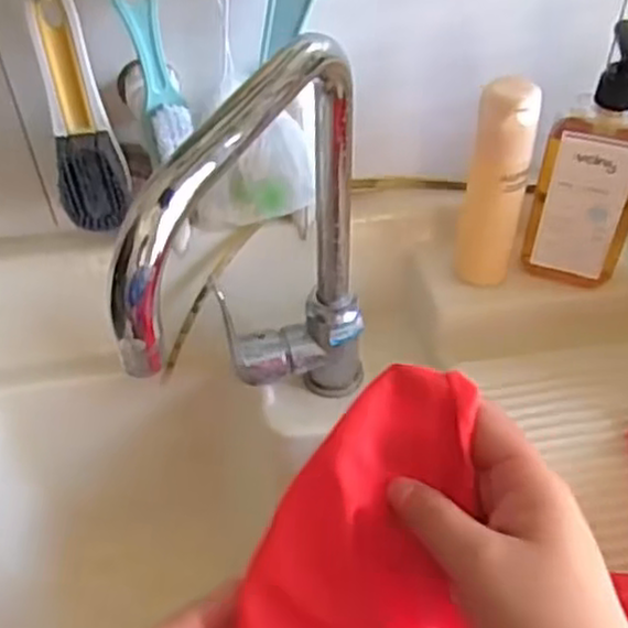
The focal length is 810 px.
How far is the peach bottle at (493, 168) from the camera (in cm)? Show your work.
Edge pixels: (516, 76), (477, 286)
Actual size ≈ 15.6 cm
Apparent size = √((516 − 477)² + (286 − 76)²) = 214 px
Distance = focal length × actual size / apparent size = 810 × 15.6 / 214 = 59.0 cm
